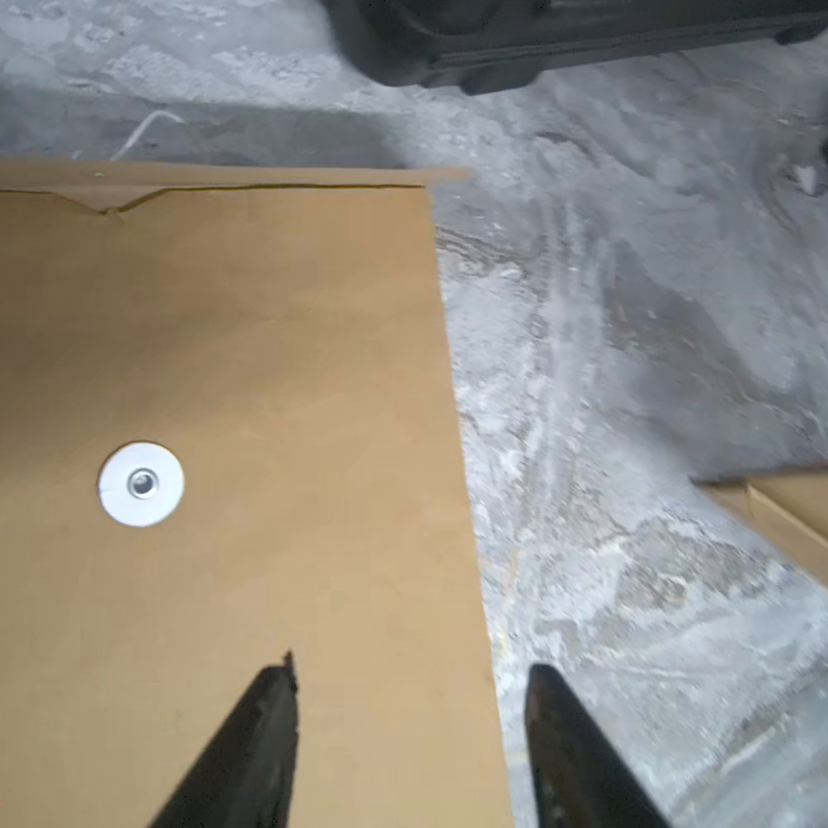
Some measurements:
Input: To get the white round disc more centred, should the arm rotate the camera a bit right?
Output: no
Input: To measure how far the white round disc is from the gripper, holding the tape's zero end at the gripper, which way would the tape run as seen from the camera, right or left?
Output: left
